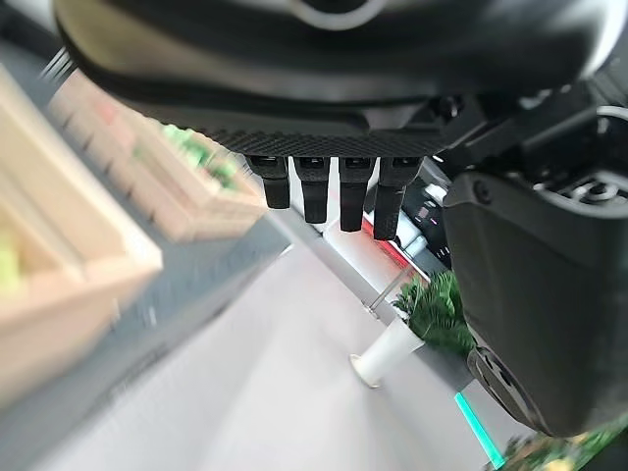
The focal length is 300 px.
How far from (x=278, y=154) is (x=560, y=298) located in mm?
79

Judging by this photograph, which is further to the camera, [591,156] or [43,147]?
[43,147]

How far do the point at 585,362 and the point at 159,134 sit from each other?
0.681 metres

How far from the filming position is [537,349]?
0.236 feet

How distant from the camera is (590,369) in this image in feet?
0.213

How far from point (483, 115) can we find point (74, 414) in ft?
1.341

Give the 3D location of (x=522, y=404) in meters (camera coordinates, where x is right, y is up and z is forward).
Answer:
(0.057, -0.047, 0.087)

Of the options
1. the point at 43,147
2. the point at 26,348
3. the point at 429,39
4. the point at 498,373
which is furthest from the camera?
the point at 43,147

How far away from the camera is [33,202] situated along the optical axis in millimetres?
306

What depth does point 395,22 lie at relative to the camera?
0.042 meters

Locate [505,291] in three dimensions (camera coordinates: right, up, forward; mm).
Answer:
(43, -11, 71)

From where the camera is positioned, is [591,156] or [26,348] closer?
[591,156]

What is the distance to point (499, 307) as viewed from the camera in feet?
0.248

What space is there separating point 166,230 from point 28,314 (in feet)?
1.342

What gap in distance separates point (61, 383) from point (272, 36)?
0.375m

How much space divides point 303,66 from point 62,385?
0.374 metres

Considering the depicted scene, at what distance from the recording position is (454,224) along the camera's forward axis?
0.257 ft

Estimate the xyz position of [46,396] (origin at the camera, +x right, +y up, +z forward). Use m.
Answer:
(-0.252, -0.136, 0.261)

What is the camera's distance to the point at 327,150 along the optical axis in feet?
0.253

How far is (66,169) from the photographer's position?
1.005ft

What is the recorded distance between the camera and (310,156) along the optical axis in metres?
0.090

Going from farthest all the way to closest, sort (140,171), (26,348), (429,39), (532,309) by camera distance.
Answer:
(140,171) > (26,348) > (532,309) > (429,39)

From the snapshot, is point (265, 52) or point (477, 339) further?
point (477, 339)
